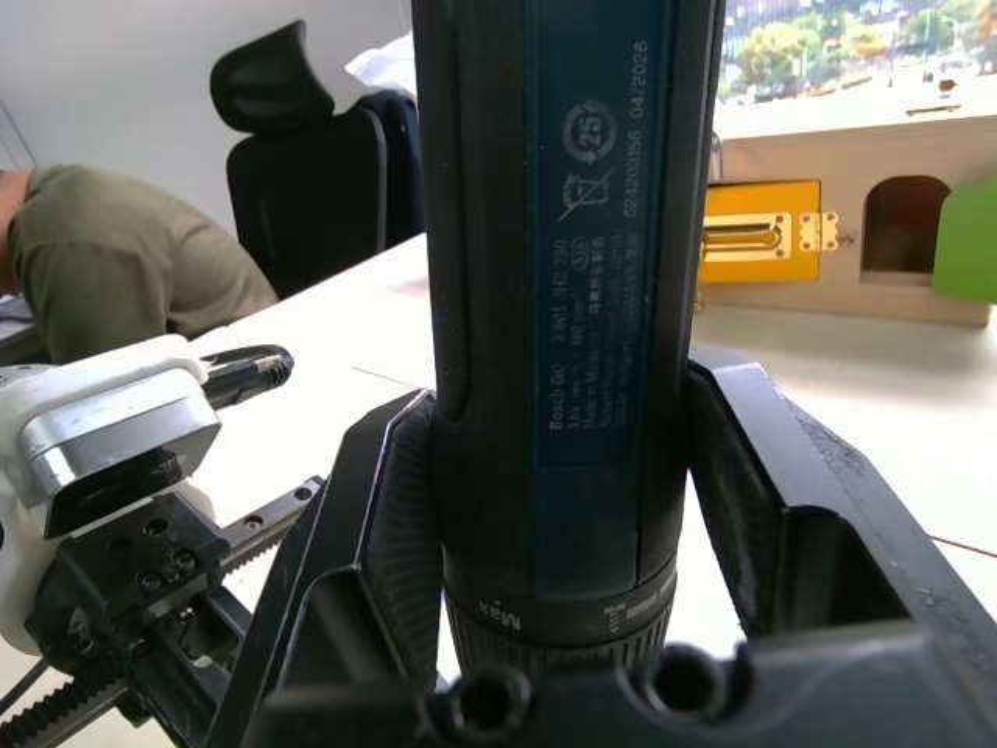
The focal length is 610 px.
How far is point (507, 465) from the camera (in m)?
0.076
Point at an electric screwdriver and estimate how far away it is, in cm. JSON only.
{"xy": [566, 109], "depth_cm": 6.2}
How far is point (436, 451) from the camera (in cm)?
8.3
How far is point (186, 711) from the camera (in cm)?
14.8
